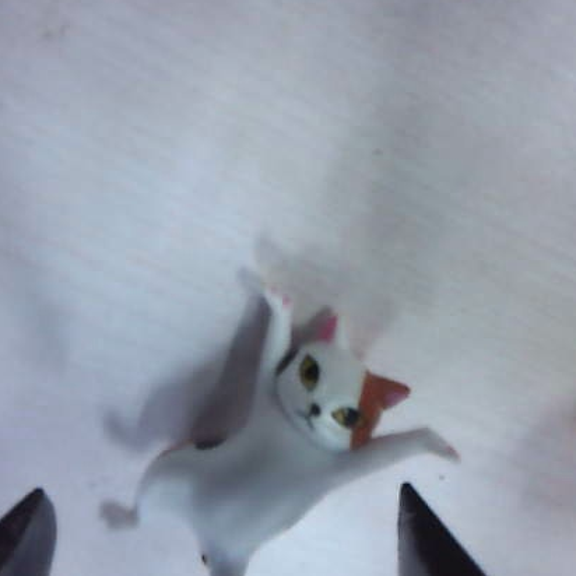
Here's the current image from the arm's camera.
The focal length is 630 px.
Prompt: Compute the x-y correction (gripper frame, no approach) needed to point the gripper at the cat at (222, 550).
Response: Left: 3 millimetres / down: 25 millimetres

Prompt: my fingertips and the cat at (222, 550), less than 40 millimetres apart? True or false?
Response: True

